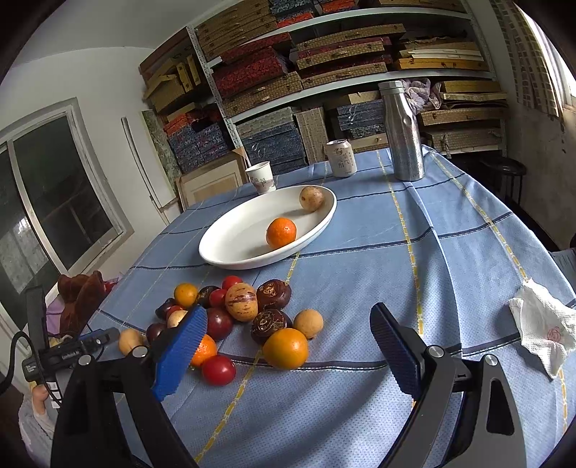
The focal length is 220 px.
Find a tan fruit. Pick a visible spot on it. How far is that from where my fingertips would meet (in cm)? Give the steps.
Where the fingertips would meet: pixel (291, 306), depth: about 12.9 cm
Tan fruit: pixel (311, 198), depth: about 37.8 cm
Forward = object depth - fingertip depth = 37.8 - 12.9 = 24.9 cm
Right of the fingertips: about 3.7 cm
Down from the fingertips: about -11.8 cm
Distance = sqrt(forward^2 + right^2 + down^2) = sqrt(24.9^2 + 3.7^2 + (-11.8)^2) = 27.8 cm
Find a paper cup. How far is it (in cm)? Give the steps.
Position in the image: (262, 177)
Edge pixels: (250, 181), (272, 175)
Apparent span = sqrt((272 - 250)^2 + (181 - 175)^2) = 23 px
Physical span: about 6.4 cm
Depth = focal length * physical span / apparent span = 220 * 6.4 / 23 = 61.2 cm
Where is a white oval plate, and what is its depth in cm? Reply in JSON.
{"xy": [234, 238], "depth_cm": 42.7}
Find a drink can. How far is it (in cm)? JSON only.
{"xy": [341, 158], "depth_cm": 49.4}
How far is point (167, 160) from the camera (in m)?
1.531
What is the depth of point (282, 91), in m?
1.113
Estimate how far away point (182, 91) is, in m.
1.232
